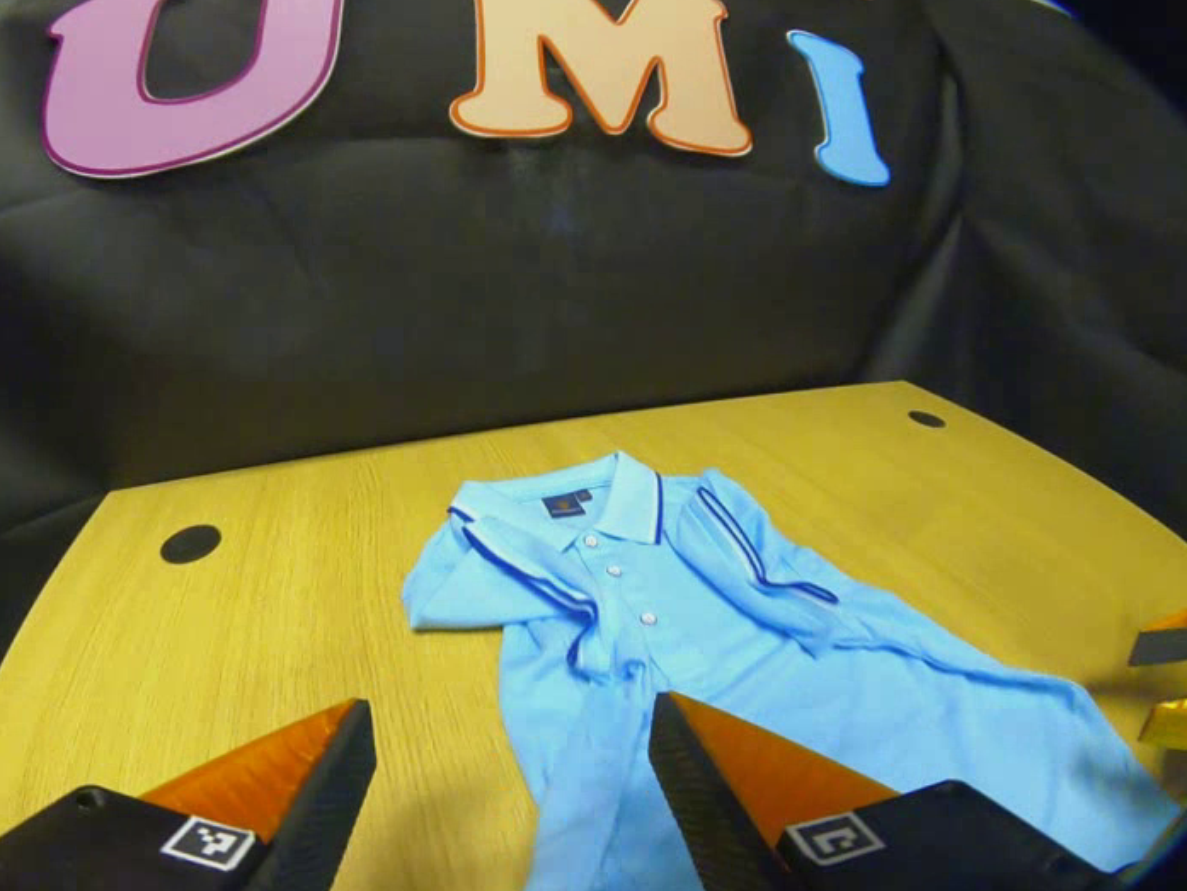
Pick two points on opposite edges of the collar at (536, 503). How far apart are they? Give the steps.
Real span ~ 16.1 cm
Endpoints: (450, 508), (661, 496)
Apparent span = sqrt((661 - 450)**2 + (508 - 496)**2) = 211 px
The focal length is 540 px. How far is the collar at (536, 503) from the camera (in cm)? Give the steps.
Depth = focal length * real span / apparent span = 540 * 16.1 / 211 = 41.2 cm
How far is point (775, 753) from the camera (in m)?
0.101
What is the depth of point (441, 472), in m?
0.474
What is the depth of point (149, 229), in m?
0.332
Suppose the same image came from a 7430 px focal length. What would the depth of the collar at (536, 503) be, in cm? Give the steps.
Depth = focal length * real span / apparent span = 7430 * 16.1 / 211 = 566.9 cm
